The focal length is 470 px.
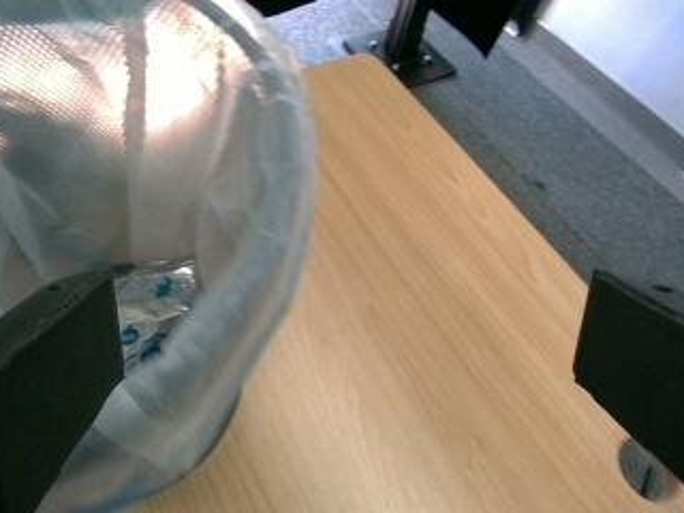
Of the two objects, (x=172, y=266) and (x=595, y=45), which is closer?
(x=172, y=266)

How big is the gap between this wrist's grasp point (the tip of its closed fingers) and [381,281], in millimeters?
340

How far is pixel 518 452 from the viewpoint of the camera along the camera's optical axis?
386mm

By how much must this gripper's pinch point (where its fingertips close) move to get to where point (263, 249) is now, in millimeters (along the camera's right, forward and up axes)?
(-23, 22, 9)

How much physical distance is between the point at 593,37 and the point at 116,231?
183.3cm

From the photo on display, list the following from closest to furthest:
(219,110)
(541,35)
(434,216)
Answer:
(219,110)
(434,216)
(541,35)

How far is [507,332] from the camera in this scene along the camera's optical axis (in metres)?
0.44

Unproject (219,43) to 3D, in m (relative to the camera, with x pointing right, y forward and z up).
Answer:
(-0.052, 0.190, 0.089)

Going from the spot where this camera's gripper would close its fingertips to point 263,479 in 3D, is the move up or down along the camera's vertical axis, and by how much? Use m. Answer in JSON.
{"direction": "down", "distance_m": 0.161}

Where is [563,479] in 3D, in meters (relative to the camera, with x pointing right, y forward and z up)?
(0.174, 0.381, -0.177)

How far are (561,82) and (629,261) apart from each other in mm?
759

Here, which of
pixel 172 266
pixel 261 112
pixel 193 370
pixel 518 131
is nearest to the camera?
pixel 193 370

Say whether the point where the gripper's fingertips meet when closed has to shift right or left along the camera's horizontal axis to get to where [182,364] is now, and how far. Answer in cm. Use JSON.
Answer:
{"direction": "left", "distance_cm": 4.0}

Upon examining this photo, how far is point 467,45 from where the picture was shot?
5.831ft

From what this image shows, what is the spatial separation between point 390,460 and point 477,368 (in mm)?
115

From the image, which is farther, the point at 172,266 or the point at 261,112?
the point at 172,266

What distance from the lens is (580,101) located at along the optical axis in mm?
1693

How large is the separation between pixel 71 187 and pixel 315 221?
234 millimetres

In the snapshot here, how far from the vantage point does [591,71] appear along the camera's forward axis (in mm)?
1703

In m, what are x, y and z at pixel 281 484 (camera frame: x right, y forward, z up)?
(-0.046, 0.344, -0.170)

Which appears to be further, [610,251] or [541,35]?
[541,35]

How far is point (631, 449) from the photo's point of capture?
408 millimetres

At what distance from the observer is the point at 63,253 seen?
0.34 metres

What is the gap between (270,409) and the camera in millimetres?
370

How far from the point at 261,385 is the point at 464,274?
0.23 meters

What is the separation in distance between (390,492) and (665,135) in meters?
1.69

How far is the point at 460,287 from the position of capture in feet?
1.51
